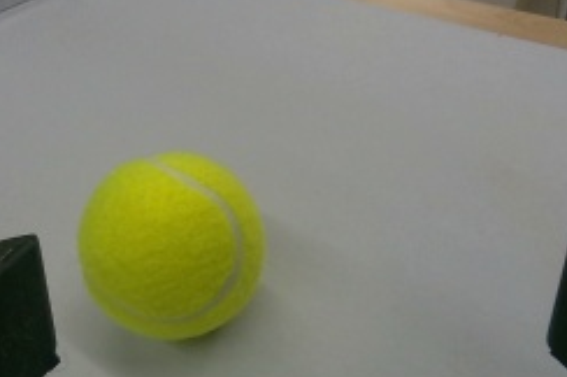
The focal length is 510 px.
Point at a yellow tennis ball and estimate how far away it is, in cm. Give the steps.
Location: (170, 243)
Edge pixels: (77, 245), (263, 245)
Span in the image = 263 − 77 = 186 px
Actual span ≈ 6.1 cm
Depth = focal length × actual span / span in the image = 510 × 6.1 / 186 = 16.7 cm
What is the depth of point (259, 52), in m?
0.358
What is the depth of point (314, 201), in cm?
24.7
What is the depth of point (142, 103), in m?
0.316
